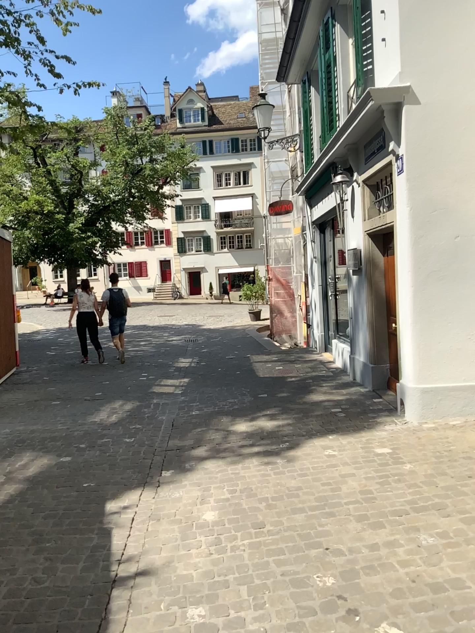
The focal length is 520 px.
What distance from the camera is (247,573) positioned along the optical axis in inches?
99.9

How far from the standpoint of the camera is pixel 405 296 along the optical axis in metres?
4.89

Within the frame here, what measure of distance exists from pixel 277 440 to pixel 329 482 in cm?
109

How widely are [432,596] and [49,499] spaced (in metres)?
2.54

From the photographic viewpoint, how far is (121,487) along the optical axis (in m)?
3.81

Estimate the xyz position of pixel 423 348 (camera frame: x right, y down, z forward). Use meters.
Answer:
(1.71, 0.31, 4.83)

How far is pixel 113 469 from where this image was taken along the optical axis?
164 inches

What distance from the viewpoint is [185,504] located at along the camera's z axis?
342 centimetres

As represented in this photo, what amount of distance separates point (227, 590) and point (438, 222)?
3.69 metres

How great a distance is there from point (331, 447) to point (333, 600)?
199 cm

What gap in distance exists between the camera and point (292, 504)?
3.24m

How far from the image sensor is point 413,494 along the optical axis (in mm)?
3195

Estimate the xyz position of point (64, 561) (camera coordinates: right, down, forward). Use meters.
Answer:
(-0.94, 1.33, 2.81)

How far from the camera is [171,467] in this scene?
4156mm

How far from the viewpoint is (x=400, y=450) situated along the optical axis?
401 centimetres

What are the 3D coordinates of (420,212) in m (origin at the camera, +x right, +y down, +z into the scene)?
(1.68, -0.94, 4.80)
